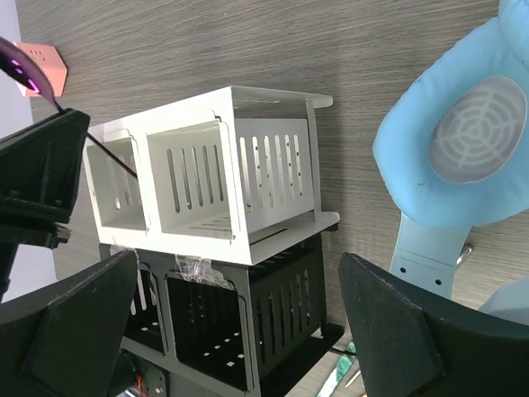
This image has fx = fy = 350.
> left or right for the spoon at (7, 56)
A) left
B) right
A
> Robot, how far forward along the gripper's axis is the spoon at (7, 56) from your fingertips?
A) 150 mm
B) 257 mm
A
